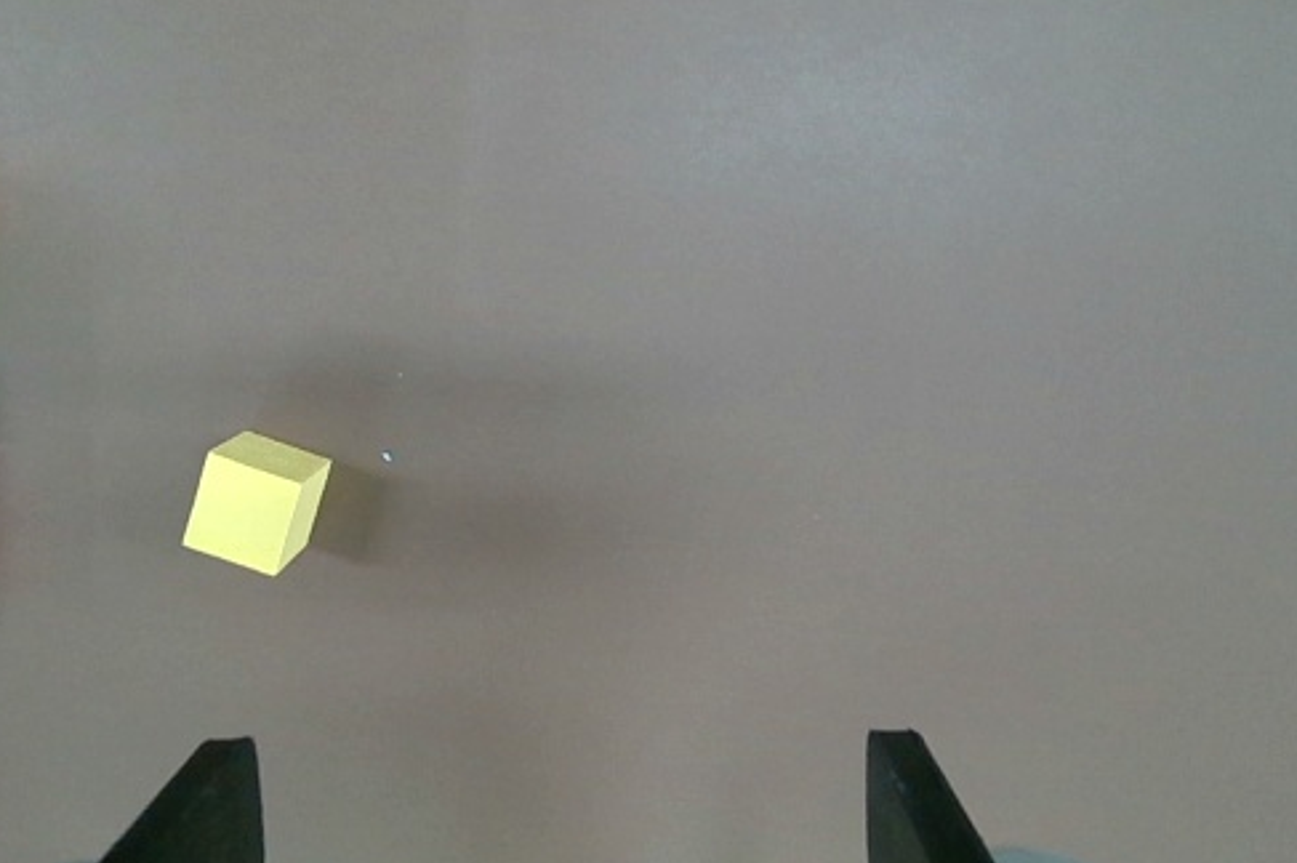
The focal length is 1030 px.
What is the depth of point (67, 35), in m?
0.63
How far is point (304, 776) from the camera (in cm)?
70.9
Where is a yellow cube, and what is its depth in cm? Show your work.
Position in the image: (262, 486)
Edges: (236, 564), (276, 439)
Size in the image = √((276 - 236)² + (564 - 439)²) = 131 px
True size ≈ 8.1 cm
Distance = focal length × true size / size in the image = 1030 × 8.1 / 131 = 63.7 cm
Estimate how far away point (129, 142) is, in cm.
64.2
